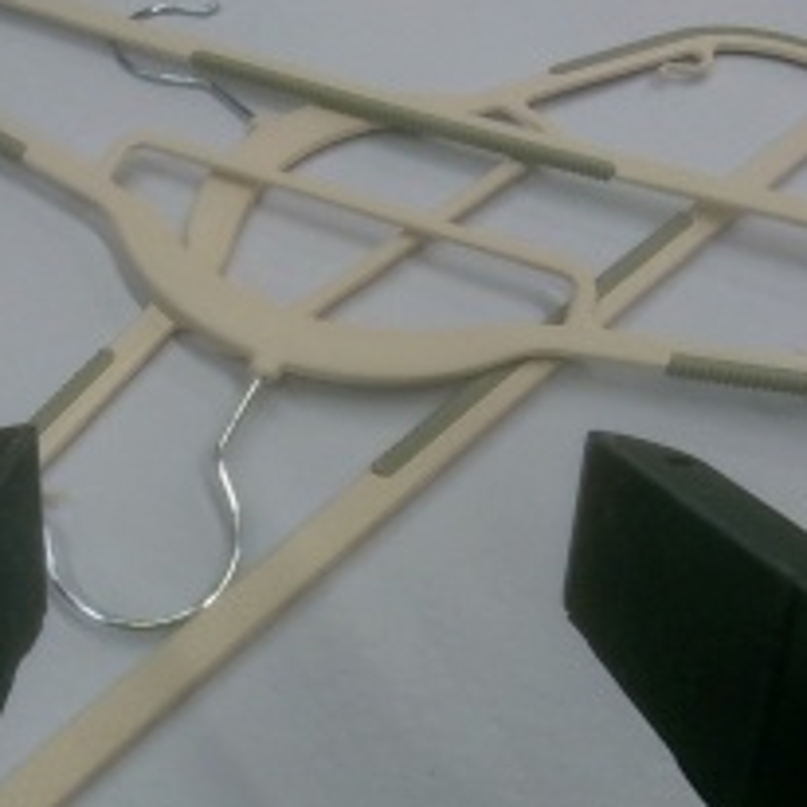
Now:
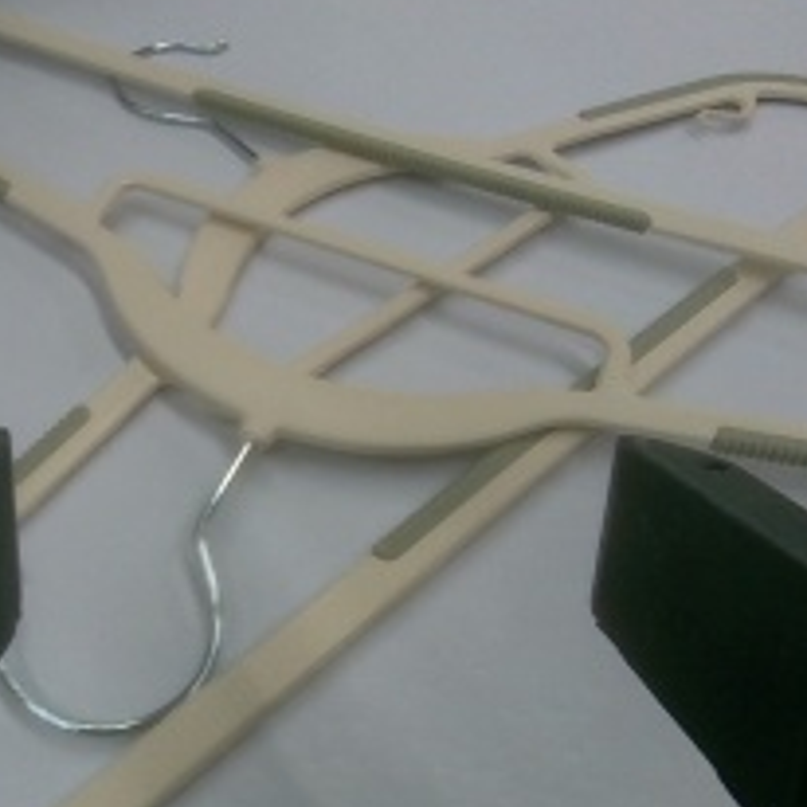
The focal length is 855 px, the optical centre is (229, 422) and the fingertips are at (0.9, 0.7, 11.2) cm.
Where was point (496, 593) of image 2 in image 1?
[481, 501]
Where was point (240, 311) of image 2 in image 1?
[245, 259]
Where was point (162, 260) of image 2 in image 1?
[171, 214]
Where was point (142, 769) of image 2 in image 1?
[174, 661]
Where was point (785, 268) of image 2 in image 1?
[736, 211]
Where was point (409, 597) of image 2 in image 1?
[405, 506]
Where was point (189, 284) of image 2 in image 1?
[197, 235]
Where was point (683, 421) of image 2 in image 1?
[642, 349]
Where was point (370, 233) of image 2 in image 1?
[360, 185]
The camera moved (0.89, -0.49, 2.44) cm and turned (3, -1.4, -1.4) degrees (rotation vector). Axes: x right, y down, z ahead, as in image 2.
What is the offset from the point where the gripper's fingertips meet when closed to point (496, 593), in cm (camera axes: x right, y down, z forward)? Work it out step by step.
Match in image 1: (481, 501)
Lens distortion: small
Corrected for the turn = (481, 501) rotated by (-3, 1.4, 1.4) degrees = (503, 554)
Shift in y = 554 − 593 = -39 px
Pixels from centre = 554 − 422 = 132 px
Depth = (focal length × move down − pixels from centre × move ahead) ÷ shift = (855 × (-0.49) − 132 × 2.44) ÷ (-39) = (-418.95 − 322.08) ÷ (-39) = -741.03 ÷ (-39) = 19.0 cm
Right of the camera = (x − centre x) × depth ÷ focal length = (496 − 229) × 19.0 ÷ 855 = 5.9 cm
Down from the camera = (y − centre y) × depth ÷ focal length = (593 − 422) × 19.0 ÷ 855 = 3.8 cm
From the fingertips = (right, down, depth) − fingertips = (5.9, 3.8, 19.0) − (0.9, 0.7, 11.2) = (5.0, 3.1, 7.8) cm
Between the fingers? no
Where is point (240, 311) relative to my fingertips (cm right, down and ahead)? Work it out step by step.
Match in image 1: (245, 259)
Lens distortion: small
Corrected for the turn = (245, 259) rotated by (-3, 1.4, 1.4) degrees = (269, 306)
Shift in x = 269 − 240 = 29 px
Pixels from centre = 269 − 229 = 40 px
Depth = (focal length × move right − pixels from centre × move ahead) ÷ shift = (855 × 0.89 − 40 × 2.44) ÷ 29 = (760.95 − 97.6) ÷ 29 = 663.35 ÷ 29 = 22.9 cm
Right of the camera = (x − centre x) × depth ÷ focal length = (240 − 229) × 22.9 ÷ 855 = 0.3 cm
Down from the camera = (y − centre y) × depth ÷ focal length = (311 − 422) × 22.9 ÷ 855 = -3.0 cm
From the fingertips = (right, down, depth) − fingertips = (0.3, -3.0, 22.9) − (0.9, 0.7, 11.2) = (-0.6, -3.7, 11.7) cm
Between the fingers? no
